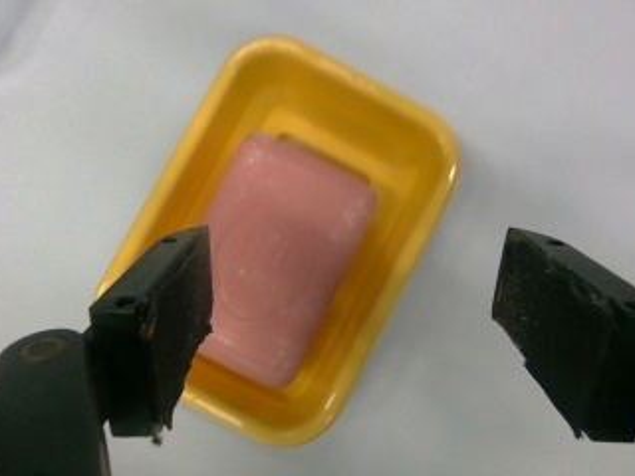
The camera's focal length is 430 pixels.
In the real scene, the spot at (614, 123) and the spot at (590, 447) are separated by 14.3 centimeters, point to point.
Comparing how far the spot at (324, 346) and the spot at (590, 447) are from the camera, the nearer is the spot at (324, 346).
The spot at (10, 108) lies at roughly 18.1 centimeters from the camera.
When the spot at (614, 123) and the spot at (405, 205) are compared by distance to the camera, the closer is the spot at (405, 205).
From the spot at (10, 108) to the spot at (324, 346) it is 16.6 centimeters.
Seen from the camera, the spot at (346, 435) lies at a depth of 18.2 centimeters.
